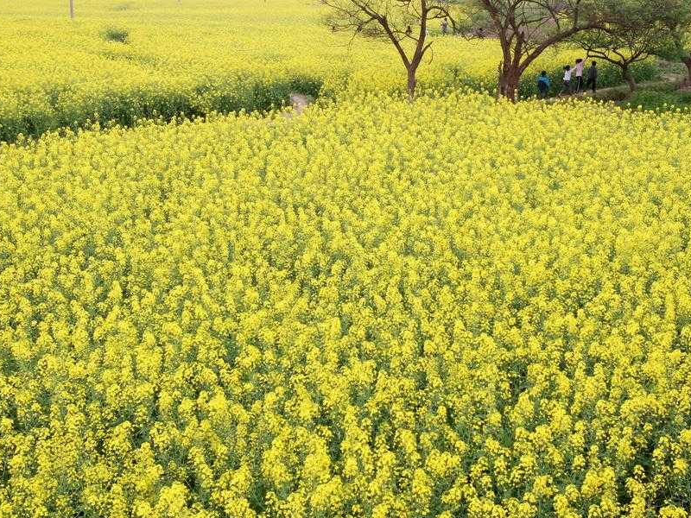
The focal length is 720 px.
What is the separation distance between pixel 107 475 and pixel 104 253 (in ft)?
23.2

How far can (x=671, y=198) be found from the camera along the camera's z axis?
1600cm

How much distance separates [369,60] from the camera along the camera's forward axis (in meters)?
38.0

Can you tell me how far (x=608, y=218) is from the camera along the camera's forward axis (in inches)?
576

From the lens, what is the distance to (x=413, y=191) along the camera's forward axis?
16.9 metres

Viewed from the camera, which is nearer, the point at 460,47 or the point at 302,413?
the point at 302,413

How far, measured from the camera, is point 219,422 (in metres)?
8.93

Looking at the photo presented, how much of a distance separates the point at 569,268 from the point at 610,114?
43.8 feet

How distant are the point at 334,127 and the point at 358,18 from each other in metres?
7.50

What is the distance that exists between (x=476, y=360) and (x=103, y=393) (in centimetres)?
511

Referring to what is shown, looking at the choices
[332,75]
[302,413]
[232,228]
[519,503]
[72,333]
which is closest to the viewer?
[519,503]

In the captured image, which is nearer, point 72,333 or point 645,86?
point 72,333

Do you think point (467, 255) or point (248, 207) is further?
point (248, 207)

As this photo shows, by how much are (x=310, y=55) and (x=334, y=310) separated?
1162 inches

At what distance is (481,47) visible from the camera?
4525 centimetres

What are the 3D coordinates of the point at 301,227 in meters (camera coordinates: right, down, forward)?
(-0.92, -0.65, 15.00)

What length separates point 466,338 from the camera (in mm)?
10467

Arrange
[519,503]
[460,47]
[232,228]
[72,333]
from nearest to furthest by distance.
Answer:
[519,503] → [72,333] → [232,228] → [460,47]

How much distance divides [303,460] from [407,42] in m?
44.0

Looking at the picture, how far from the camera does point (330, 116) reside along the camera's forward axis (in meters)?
23.7

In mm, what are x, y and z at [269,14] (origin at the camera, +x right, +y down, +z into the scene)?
(-6966, -22585, 66901)

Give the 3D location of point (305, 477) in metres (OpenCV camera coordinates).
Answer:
(-0.44, 2.38, 7.87)

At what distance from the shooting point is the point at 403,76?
31534 millimetres
